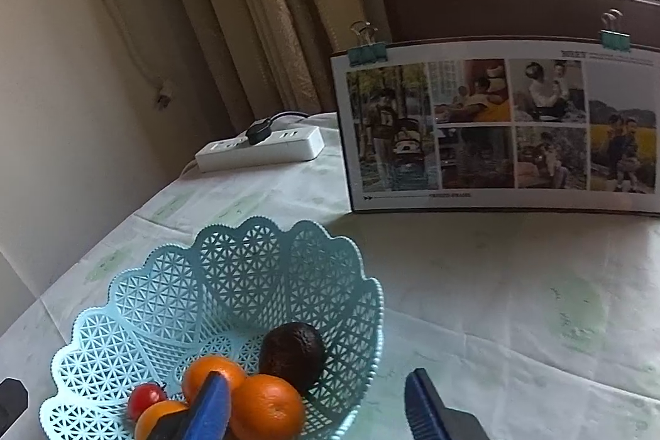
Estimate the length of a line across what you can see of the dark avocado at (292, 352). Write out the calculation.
Real size ≈ 3.9 cm
Edges: (263, 337), (323, 369)
Apparent size = sqrt((323 - 263)^2 + (369 - 337)^2) = 68 px
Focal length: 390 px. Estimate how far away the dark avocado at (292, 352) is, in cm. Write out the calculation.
Depth = focal length * real size / apparent size = 390 * 3.9 / 68 = 22.4 cm
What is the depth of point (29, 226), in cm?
59.7
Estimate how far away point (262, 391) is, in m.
0.179
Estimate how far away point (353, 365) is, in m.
0.190
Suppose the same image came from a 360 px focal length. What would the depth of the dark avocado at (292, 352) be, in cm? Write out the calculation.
Depth = focal length * real size / apparent size = 360 * 3.9 / 68 = 20.6 cm
